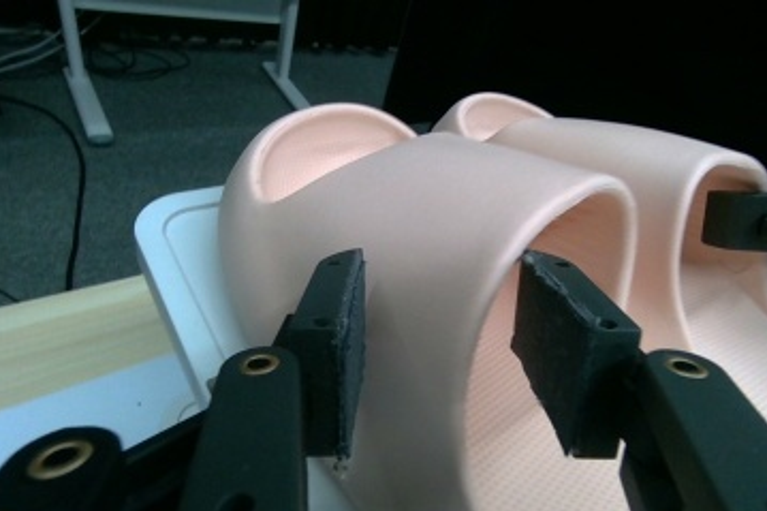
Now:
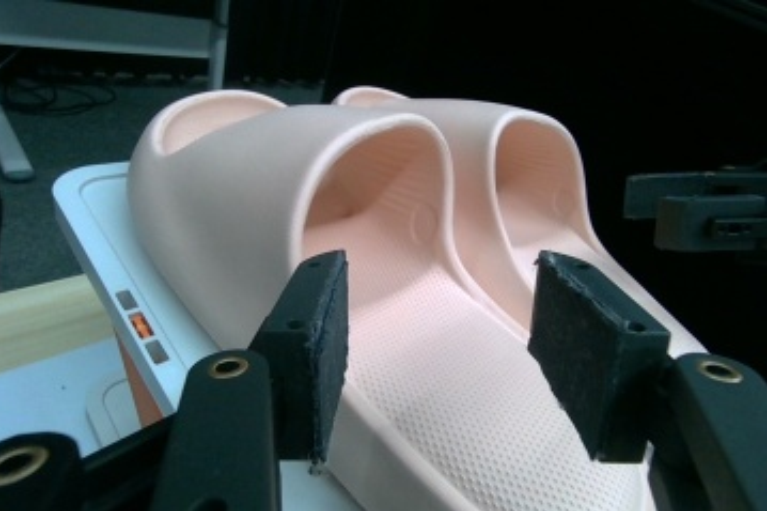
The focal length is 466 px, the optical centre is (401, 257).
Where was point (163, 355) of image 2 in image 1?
hidden
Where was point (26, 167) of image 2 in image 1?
[107, 132]
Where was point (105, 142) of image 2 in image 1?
[179, 108]
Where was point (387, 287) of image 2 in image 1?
hidden
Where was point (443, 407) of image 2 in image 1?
out of view
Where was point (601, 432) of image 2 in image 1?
on the gripper
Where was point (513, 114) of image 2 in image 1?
[712, 159]
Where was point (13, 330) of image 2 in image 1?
[93, 330]
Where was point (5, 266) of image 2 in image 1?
[87, 228]
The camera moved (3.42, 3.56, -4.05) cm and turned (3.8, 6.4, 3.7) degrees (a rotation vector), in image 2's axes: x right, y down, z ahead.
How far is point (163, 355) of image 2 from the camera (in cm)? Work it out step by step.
In image 1: hidden, so can't triangulate
Estimated depth ≈ 15.4 cm
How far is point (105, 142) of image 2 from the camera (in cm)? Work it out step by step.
In image 1: (179, 108)
Lens distortion: small
Without the rotation = (179, 108) rotated by (-3.8, -6.4, -3.7) degrees = (107, 150)
Disparity in y = 150 - 142 = 8 px, too small to triangulate
Estimated depth ≈ 163.0 cm
